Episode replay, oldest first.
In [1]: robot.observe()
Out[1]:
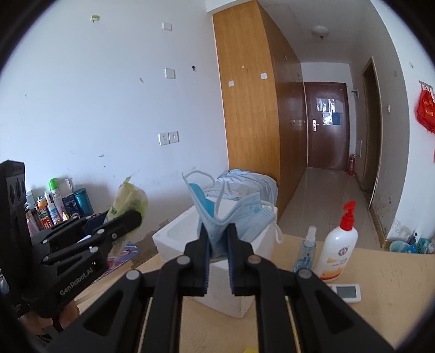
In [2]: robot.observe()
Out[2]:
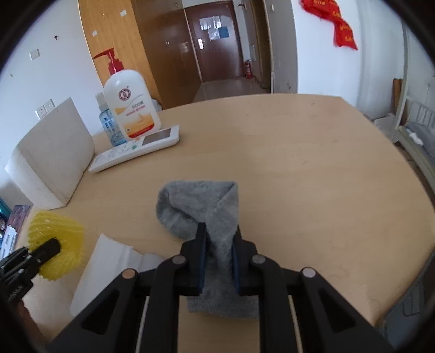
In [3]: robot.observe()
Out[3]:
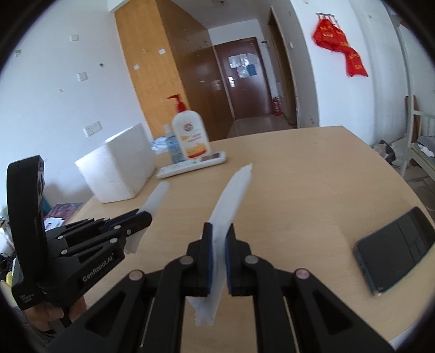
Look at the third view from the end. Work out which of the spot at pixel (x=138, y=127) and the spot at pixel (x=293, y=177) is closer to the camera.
spot at pixel (x=138, y=127)
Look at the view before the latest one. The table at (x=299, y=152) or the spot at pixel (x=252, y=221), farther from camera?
table at (x=299, y=152)
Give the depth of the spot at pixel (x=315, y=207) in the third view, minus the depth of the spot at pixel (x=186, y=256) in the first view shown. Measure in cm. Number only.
13.4
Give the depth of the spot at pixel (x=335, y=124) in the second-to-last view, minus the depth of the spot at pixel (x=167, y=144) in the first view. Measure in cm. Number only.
-93.5
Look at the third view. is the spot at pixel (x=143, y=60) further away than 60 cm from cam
yes
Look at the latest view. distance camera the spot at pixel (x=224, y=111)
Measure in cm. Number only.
305.7
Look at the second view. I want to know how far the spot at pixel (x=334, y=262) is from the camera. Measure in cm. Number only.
10.3
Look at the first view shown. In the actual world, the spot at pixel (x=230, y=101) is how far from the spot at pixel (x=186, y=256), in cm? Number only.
174.6
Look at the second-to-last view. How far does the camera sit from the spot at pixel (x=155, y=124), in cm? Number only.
28.9
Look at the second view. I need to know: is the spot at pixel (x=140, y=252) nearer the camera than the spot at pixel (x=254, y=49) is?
yes
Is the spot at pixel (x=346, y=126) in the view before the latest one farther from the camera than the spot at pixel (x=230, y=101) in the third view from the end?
no
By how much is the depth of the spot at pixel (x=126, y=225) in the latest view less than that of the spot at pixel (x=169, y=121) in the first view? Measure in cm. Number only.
100.5
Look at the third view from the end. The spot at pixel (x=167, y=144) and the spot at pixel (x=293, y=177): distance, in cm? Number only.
174.9
